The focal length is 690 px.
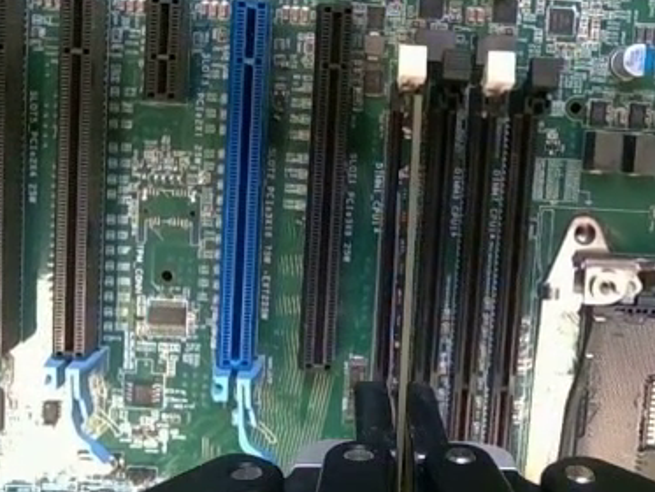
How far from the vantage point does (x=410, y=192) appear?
16.0 centimetres

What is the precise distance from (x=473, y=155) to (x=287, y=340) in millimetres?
68

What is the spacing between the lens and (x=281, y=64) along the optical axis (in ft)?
0.566

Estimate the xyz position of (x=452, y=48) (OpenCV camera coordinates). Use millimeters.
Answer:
(29, -46, 156)

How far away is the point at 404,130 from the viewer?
0.568 feet

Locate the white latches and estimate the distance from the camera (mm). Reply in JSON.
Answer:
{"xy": [413, 65], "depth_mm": 156}

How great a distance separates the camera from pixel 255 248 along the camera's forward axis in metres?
0.174

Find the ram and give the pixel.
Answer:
[401,325]

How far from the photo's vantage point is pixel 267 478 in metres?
0.101

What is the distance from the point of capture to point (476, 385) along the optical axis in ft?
0.603

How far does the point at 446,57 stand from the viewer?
0.156m

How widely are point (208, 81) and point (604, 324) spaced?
0.396 ft

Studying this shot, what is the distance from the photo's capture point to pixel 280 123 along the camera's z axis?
0.573ft

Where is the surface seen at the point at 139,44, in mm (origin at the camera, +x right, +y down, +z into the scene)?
(-47, -51, 172)

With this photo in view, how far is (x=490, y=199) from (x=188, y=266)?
8.0cm

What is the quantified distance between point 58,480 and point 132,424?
0.025 metres
